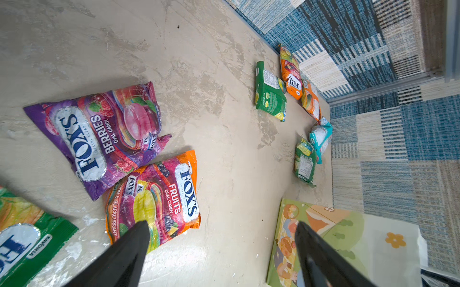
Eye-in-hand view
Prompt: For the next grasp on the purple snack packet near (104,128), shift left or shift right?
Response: Left, I think.

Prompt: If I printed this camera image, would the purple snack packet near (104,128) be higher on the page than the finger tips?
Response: Yes.

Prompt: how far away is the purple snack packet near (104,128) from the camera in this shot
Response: It's 21.8 centimetres away.

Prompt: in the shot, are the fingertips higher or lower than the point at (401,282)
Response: In the shot, the fingertips appear higher than the point at (401,282).

